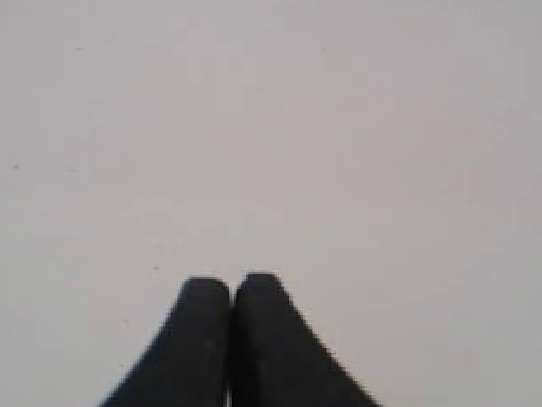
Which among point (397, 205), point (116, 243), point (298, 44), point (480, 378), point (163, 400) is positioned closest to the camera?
point (163, 400)

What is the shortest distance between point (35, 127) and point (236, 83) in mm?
130

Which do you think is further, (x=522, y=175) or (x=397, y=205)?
(x=522, y=175)

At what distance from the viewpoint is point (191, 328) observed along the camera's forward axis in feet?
0.33

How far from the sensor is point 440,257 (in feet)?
1.37

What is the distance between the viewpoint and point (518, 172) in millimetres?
480

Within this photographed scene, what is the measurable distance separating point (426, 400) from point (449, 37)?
0.33 meters

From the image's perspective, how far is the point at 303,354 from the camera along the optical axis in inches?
3.72

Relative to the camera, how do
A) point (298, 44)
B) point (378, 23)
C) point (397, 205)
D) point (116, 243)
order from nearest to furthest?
point (116, 243) → point (397, 205) → point (298, 44) → point (378, 23)

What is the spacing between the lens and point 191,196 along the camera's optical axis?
438 millimetres

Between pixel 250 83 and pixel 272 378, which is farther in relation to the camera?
pixel 250 83

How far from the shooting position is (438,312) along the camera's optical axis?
0.39 m

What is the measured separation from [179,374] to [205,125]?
0.41 metres

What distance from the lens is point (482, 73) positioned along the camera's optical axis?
1.871 feet

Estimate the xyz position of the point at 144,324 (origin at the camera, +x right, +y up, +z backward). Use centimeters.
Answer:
(-5.4, -5.1, -36.5)

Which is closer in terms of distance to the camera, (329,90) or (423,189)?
(423,189)

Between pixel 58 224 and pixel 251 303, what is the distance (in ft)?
1.05

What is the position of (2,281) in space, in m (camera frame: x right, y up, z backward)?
(-0.120, -0.035, -0.379)

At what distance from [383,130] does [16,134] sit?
212 millimetres

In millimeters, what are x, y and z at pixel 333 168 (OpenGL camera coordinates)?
(34, 19, -469)

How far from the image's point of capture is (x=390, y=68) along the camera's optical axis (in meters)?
0.57

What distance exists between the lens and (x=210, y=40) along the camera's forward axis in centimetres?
58.0

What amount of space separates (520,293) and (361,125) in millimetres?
149
